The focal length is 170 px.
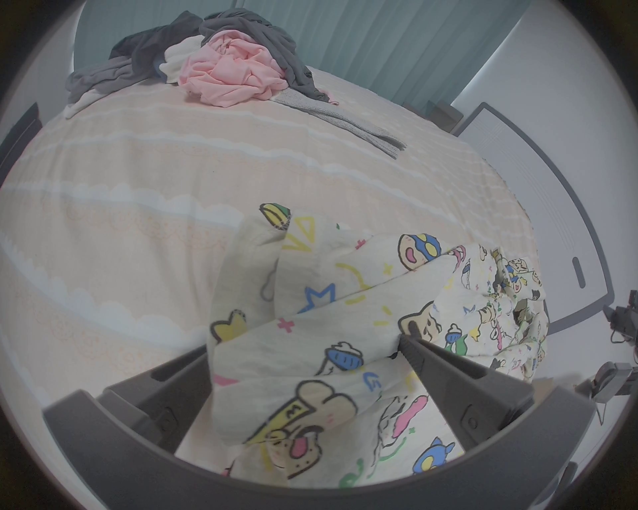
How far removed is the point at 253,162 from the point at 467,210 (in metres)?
0.400

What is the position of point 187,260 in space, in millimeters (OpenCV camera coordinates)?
(-71, 3, 79)

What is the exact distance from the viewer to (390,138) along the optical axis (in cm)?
25.6

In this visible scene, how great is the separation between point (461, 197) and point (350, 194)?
1.139 ft

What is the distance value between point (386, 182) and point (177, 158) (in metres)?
0.214

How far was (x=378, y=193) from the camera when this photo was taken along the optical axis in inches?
6.70

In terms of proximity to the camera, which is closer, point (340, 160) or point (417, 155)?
point (340, 160)

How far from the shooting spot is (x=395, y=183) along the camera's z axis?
0.199 m

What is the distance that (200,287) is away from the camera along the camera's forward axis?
0.077m

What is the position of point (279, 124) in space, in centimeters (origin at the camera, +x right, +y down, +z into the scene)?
(-4.6, -15.7, 17.4)

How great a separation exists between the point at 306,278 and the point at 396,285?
0.170 ft

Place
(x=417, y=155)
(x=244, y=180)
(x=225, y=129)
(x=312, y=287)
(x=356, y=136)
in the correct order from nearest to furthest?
(x=312, y=287), (x=244, y=180), (x=225, y=129), (x=356, y=136), (x=417, y=155)

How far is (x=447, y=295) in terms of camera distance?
0.396 feet

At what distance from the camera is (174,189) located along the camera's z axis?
92 mm

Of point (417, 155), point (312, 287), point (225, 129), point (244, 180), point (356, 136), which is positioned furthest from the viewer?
point (417, 155)

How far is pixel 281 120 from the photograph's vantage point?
0.590 feet

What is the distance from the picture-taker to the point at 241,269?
0.084 meters

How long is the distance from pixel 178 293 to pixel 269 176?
0.339ft

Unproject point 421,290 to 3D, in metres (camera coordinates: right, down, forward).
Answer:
(0.064, 0.022, 0.096)

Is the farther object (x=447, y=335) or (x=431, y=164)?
(x=431, y=164)

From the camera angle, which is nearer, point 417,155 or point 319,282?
point 319,282

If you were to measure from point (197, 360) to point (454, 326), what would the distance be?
0.167m

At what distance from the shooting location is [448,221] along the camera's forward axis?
214 mm
